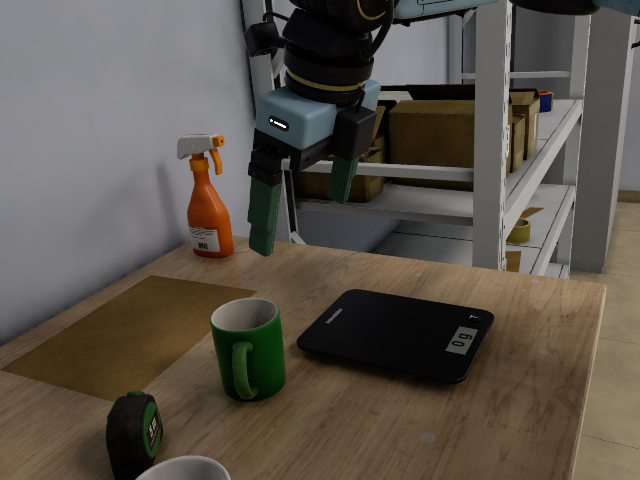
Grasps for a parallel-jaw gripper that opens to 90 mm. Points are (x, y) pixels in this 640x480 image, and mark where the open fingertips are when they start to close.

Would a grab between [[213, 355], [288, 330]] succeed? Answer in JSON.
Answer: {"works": true}

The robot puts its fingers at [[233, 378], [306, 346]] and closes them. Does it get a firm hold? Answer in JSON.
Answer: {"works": false, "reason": "slips"}

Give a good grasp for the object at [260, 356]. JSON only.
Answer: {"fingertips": [[214, 355], [287, 329]]}

